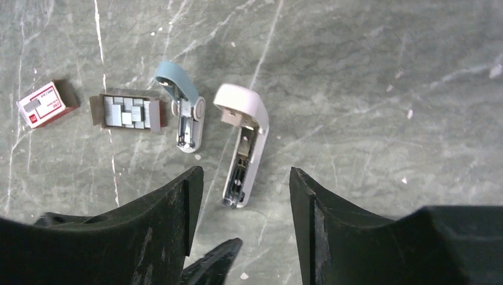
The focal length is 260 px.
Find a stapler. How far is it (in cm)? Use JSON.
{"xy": [172, 77], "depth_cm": 21.6}
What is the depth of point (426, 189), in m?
0.257
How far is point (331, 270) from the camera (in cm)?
6.8
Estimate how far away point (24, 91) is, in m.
0.334
